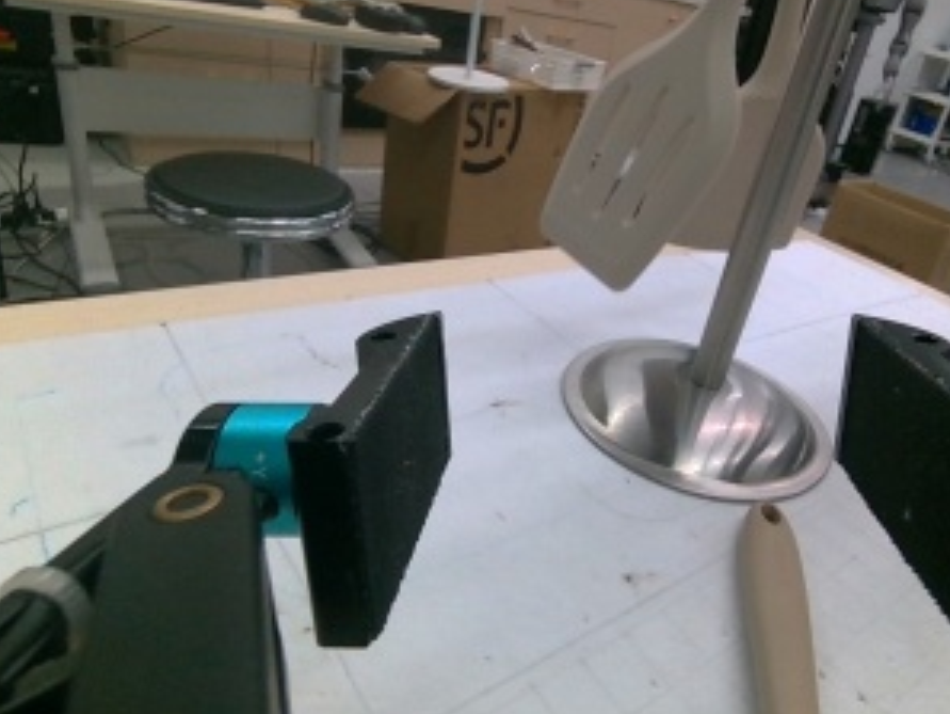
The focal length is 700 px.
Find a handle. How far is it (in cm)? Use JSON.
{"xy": [769, 555], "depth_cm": 27.2}
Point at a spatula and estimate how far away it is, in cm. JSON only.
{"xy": [650, 142], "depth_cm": 29.2}
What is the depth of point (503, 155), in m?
1.877
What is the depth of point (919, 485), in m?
0.082
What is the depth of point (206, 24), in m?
1.266
